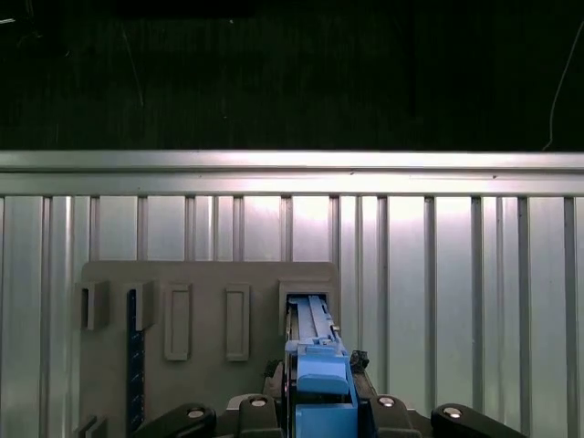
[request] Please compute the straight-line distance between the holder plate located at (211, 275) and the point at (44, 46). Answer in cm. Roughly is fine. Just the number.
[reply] 121
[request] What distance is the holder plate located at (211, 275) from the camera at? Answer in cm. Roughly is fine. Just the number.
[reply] 29
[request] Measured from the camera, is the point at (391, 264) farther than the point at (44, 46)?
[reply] No.
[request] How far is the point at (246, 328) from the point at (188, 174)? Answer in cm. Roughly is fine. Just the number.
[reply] 13
